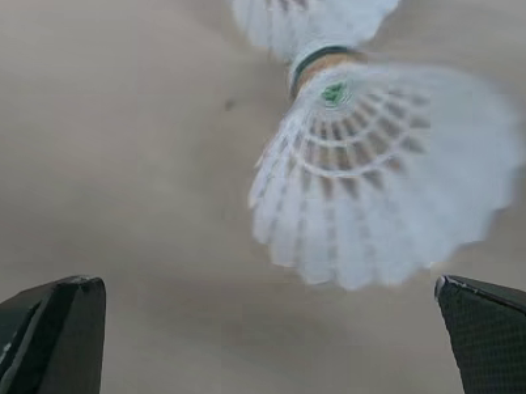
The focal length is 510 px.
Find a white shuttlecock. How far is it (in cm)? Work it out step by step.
Pixel: (391, 162)
Edge pixels: (263, 153), (511, 201)
Size in the image = √((511 − 263)² + (201 − 153)²) = 253 px
Physical size ≈ 7.7 cm
Depth = focal length × physical size ÷ size in the image = 510 × 7.7 ÷ 253 = 15.5 cm
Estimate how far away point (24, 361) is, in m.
0.065
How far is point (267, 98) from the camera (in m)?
0.177
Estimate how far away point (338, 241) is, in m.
0.143
